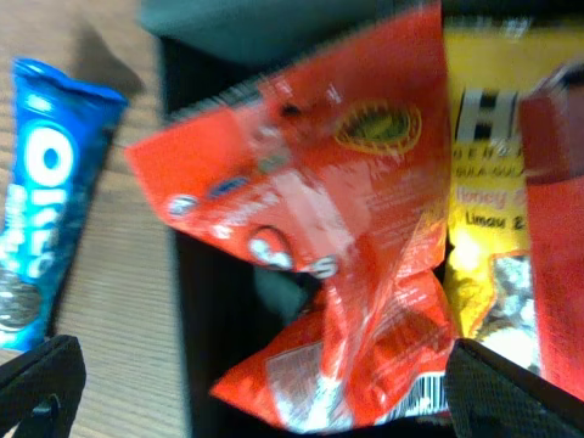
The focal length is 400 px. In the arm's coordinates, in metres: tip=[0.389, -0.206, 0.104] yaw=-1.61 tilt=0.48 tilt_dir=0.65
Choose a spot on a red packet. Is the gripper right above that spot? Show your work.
Red packet: at (299, 177)
Where the gripper would land: (327, 267)
Offset right in the image ~ 0.001 m
Offset up in the image ~ 0.044 m
Image right, in the arm's axes = (cos(yaw), sin(yaw)) = (cos(-1.61), sin(-1.61)) = (-0.039, -0.999)
Image up, in the arm's axes = (-sin(yaw), cos(yaw)) = (0.999, -0.039)
Move = offset right * image right + offset up * image up = 0.001 * (-0.039, -0.999) + 0.044 * (0.999, -0.039) = (0.044, -0.003) m
New position = tip + move = (0.389, -0.206) + (0.044, -0.003) = (0.433, -0.209) m
Distance to move = sqrt(0.044**2 + (-0.003)**2) = 0.044 m
Lined up (within 0.02 m)? 0.044 >= 0.02, so no
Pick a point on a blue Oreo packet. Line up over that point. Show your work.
Blue Oreo packet: at (67, 108)
Where the gripper would land: (327, 267)
Offset right in the image ~ -0.130 m
Offset up in the image ~ 0.079 m
Image right, in the arm's axes = (cos(yaw), sin(yaw)) = (cos(-1.61), sin(-1.61)) = (-0.039, -0.999)
Image up, in the arm's axes = (-sin(yaw), cos(yaw)) = (0.999, -0.039)
Move = offset right * image right + offset up * image up = -0.130 * (-0.039, -0.999) + 0.079 * (0.999, -0.039) = (0.084, 0.127) m
New position = tip + move = (0.389, -0.206) + (0.084, 0.127) = (0.473, -0.079) m
Distance to move = sqrt(0.084**2 + 0.127**2) = 0.152 m
Lined up to begin with (within 0.02 m)? 0.152 >= 0.02, so no
